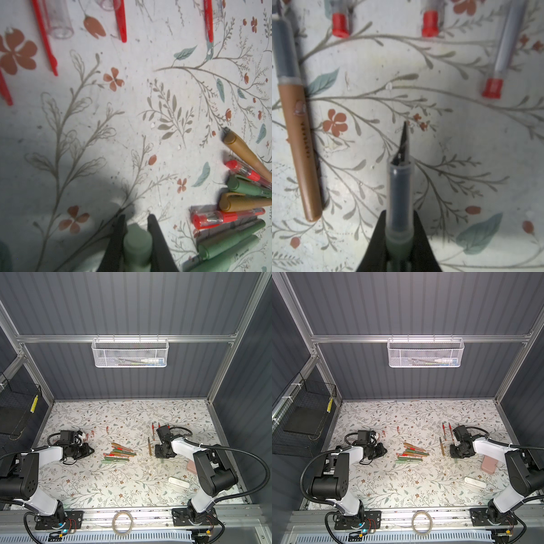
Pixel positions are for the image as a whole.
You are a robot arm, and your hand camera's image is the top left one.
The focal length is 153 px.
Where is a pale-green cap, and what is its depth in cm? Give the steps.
Location: (137, 245)
Opposite edges: (123, 247), (152, 247)
Size in pixels = 152 − 123 = 29 px
Real size ≈ 1.3 cm
Distance from the camera = focal length × real size ÷ size in pixels = 153 × 1.3 ÷ 29 = 6.9 cm
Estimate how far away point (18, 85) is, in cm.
6.5
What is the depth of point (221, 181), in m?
0.156
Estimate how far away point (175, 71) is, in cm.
11.4
